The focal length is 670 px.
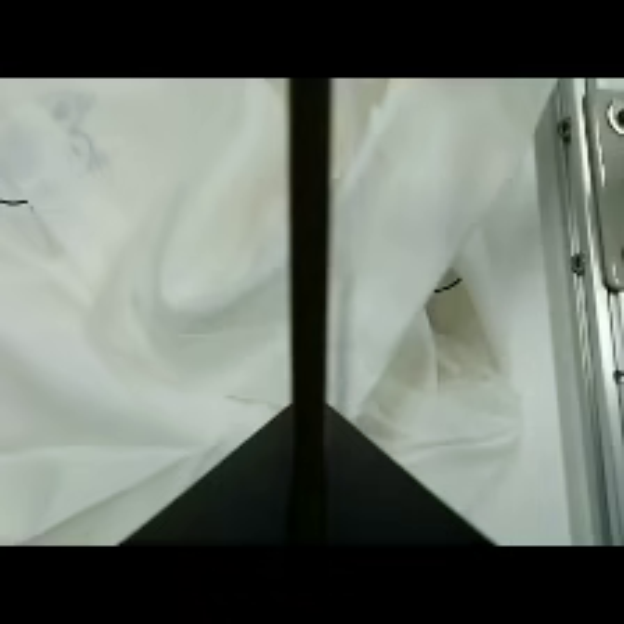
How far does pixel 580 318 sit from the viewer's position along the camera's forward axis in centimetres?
32.1

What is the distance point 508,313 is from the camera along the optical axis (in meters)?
0.315

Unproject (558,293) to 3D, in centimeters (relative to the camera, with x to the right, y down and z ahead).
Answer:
(13.0, -1.4, 32.6)

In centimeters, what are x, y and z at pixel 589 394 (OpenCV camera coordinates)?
(13.9, 3.3, 31.3)

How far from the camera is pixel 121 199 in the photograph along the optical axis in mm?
262

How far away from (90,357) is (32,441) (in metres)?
0.036

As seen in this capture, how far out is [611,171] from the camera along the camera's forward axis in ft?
1.066

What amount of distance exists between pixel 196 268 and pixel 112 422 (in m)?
0.065

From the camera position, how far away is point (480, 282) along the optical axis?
0.314 meters

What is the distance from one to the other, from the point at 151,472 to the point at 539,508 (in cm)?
17.5

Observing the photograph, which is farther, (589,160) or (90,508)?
(589,160)

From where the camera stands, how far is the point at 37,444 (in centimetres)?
23.7

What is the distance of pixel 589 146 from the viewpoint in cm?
33.0

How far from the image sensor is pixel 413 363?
280 millimetres

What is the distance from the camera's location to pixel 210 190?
0.268 meters

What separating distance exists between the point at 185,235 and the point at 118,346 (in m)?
0.051

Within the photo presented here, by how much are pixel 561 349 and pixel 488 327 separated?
4.1 centimetres

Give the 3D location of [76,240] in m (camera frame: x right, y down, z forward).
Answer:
(-0.082, -0.031, 0.256)

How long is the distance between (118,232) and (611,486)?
0.791ft
